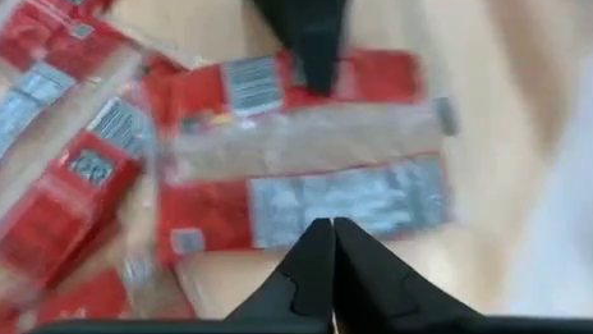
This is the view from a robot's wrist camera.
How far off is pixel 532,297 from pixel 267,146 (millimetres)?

173 mm

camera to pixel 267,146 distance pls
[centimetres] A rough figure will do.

22 cm

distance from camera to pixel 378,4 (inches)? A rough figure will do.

12 in

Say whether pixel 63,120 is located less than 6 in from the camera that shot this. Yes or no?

no

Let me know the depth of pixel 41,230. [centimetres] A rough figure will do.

23 cm

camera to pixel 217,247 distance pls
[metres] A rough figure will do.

0.23 m

